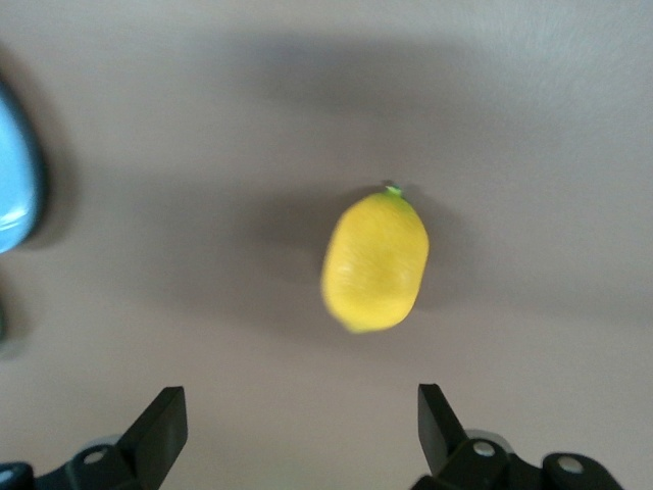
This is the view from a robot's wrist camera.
Centering the tool tip on the blue plate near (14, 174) calls for a sideways translation of 26cm left.
From the end effector fingertips to the lemon it is 10cm.
In camera coordinates, the blue plate has a depth of 34cm.
